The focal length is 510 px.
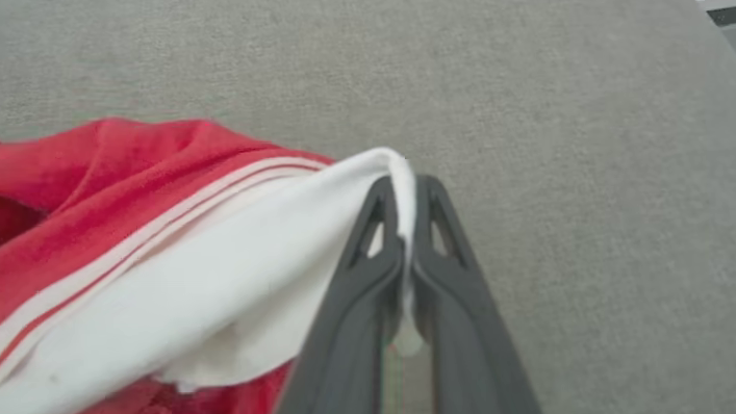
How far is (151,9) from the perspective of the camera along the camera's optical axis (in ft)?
0.940

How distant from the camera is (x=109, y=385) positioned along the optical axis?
0.131 meters

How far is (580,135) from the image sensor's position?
0.233 m

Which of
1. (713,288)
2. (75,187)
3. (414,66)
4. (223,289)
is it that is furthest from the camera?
(414,66)

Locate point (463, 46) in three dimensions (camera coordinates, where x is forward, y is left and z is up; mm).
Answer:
(261, -51, 85)

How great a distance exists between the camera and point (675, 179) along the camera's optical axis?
8.72 inches

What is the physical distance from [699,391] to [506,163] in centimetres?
11.5

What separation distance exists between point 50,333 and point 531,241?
166mm

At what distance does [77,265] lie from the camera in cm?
13.9

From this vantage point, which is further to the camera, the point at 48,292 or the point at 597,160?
the point at 597,160

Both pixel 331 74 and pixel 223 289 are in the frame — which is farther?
pixel 331 74

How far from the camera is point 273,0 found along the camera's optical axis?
0.932 ft

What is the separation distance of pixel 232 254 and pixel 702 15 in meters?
0.309

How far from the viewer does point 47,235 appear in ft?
0.469

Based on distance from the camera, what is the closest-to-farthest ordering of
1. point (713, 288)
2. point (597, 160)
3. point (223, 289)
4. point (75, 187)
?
point (223, 289)
point (75, 187)
point (713, 288)
point (597, 160)

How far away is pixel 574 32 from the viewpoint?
0.871 feet

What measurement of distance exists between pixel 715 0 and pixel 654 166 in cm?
63.0

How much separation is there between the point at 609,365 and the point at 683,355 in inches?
1.18

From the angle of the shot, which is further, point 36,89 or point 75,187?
point 36,89

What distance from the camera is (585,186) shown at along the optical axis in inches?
8.69

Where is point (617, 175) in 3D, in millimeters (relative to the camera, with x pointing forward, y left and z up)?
(223, -114, 14)

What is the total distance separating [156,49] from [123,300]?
180 millimetres

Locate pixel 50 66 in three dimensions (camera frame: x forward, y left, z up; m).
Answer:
(0.267, 0.165, 0.073)
